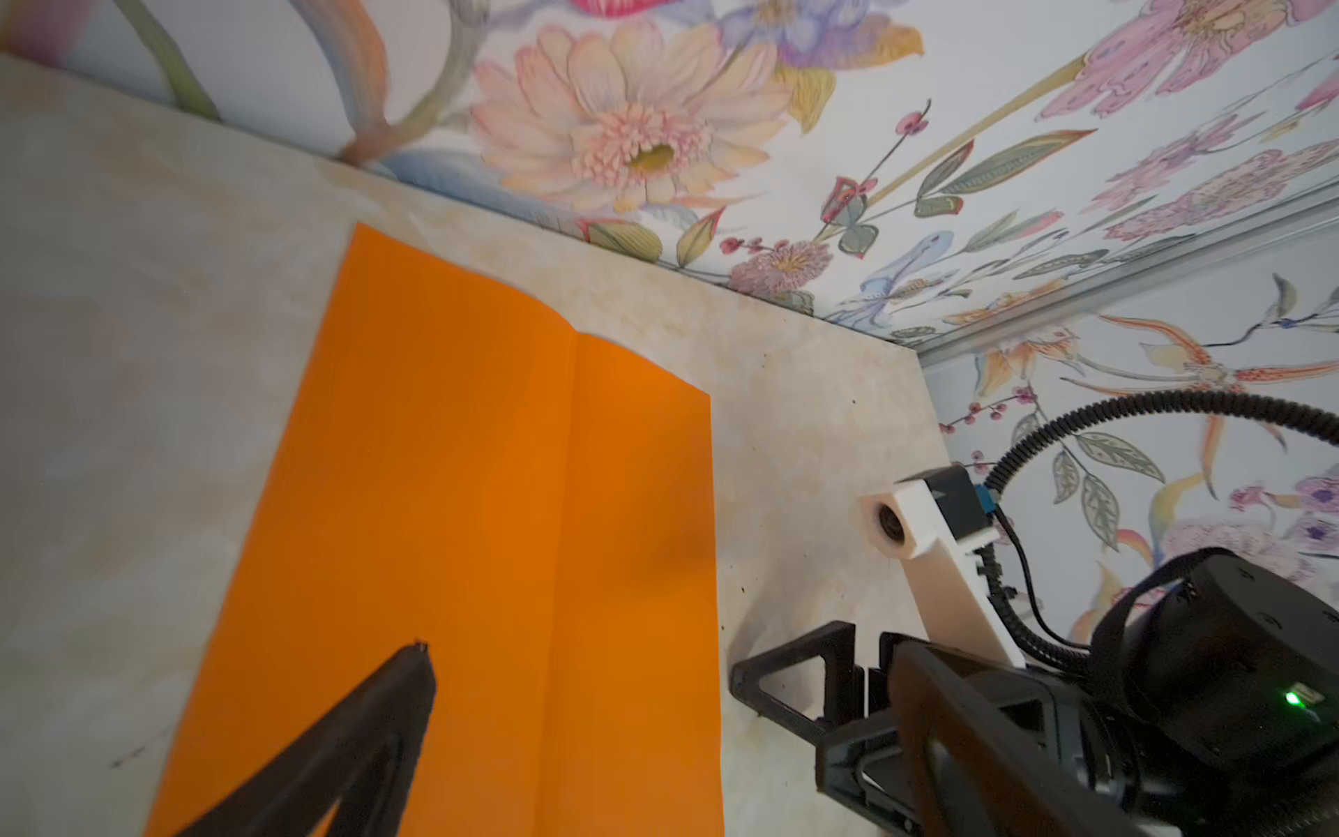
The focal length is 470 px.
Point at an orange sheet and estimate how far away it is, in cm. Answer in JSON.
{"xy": [485, 513], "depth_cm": 18.7}
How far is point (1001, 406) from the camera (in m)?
0.68
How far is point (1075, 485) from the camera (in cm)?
62.0
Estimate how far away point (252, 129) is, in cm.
16.9
